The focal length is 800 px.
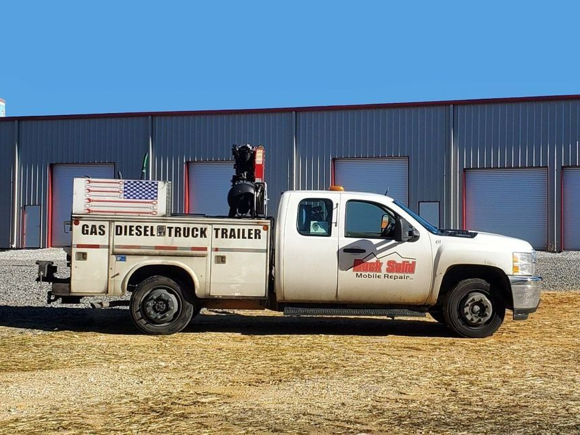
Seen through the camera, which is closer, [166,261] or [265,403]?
[265,403]

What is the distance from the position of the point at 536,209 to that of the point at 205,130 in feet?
46.1

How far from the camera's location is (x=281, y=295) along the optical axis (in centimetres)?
1056

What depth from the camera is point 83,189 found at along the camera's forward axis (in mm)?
10513

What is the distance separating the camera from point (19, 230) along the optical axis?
35.7m

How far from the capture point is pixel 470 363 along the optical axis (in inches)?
332

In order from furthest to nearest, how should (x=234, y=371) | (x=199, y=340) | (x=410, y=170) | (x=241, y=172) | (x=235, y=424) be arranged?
(x=410, y=170) → (x=241, y=172) → (x=199, y=340) → (x=234, y=371) → (x=235, y=424)

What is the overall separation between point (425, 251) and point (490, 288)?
1.01m

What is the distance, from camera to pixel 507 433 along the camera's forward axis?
539 centimetres

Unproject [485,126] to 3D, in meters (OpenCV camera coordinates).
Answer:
(7.72, -3.61, 31.45)

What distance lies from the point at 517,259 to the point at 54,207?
28372 millimetres

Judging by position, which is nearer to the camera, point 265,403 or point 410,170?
point 265,403

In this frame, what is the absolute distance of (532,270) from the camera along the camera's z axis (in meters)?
10.7

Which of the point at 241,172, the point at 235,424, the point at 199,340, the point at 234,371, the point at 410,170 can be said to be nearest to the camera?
the point at 235,424

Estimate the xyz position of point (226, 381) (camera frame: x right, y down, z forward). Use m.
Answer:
(-0.59, 1.52, 7.38)

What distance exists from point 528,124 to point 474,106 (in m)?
2.18

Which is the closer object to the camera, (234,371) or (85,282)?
(234,371)

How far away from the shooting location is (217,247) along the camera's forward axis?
34.5 feet

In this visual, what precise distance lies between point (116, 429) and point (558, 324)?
8.10m

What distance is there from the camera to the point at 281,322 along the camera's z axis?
12268mm

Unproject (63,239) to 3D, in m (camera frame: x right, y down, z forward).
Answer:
(-9.96, 0.96, 35.29)

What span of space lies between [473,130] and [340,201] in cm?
2219

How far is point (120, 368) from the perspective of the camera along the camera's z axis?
8101 mm
